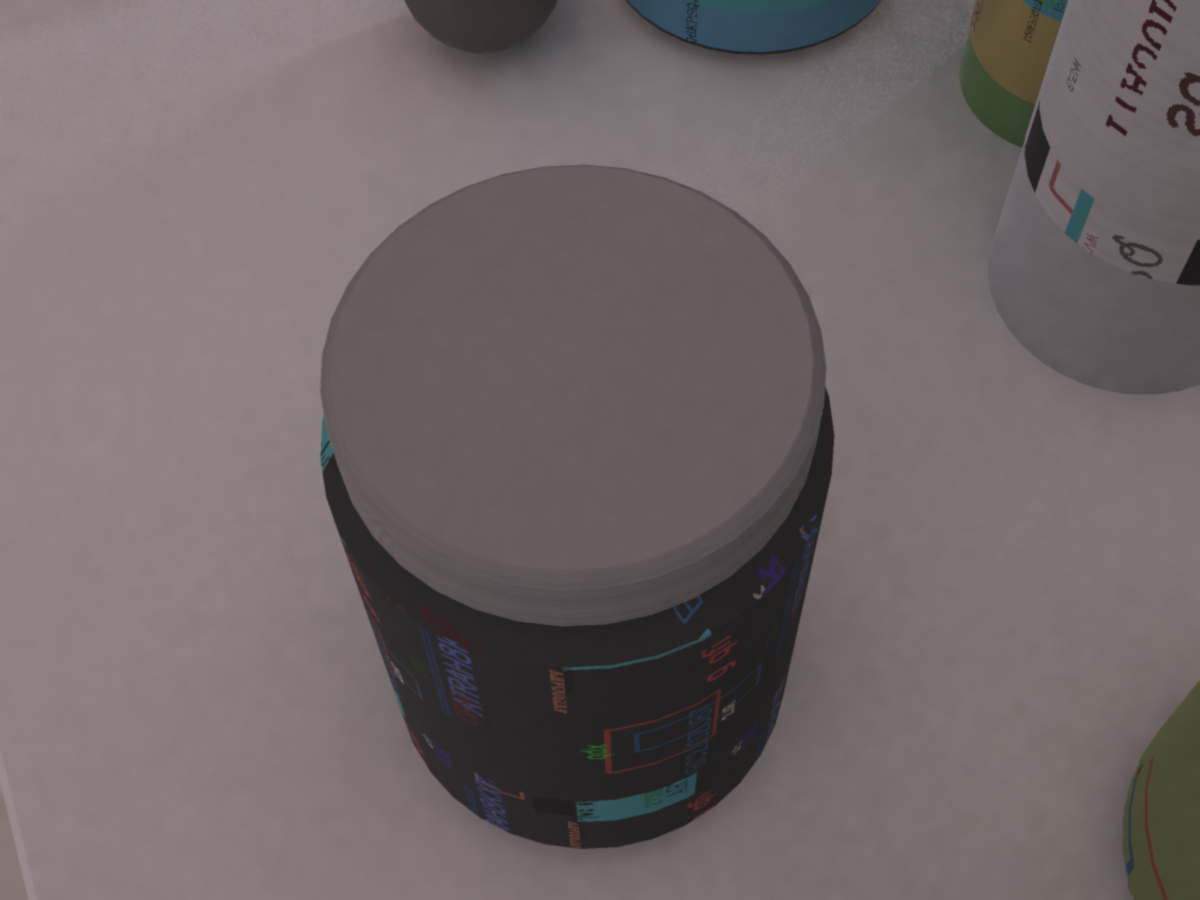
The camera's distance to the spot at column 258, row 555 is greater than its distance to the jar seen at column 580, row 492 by 122 millimetres.
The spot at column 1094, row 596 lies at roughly 322 millimetres from the camera.
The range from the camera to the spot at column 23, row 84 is 395 millimetres.
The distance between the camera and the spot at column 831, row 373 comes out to 349 millimetres.
